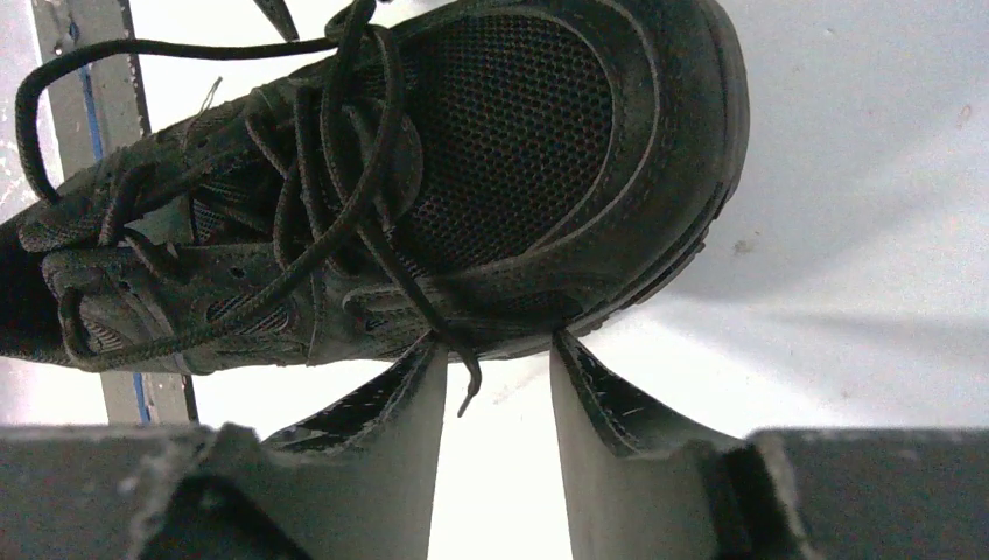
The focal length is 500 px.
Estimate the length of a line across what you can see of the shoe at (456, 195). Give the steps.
Real span ≈ 16.8 cm
Edge pixels: (39, 195), (729, 195)
Span in the image = 729 − 39 = 690 px
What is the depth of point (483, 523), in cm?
20.6
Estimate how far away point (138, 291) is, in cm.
12.9
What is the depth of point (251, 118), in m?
0.12
